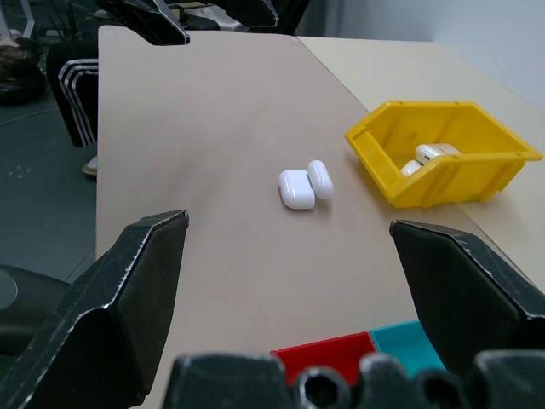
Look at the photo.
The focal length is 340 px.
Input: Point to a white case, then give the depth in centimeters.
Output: (304, 184), 33.5 centimeters
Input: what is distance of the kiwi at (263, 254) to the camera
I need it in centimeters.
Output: There isn't a kiwi in this view.
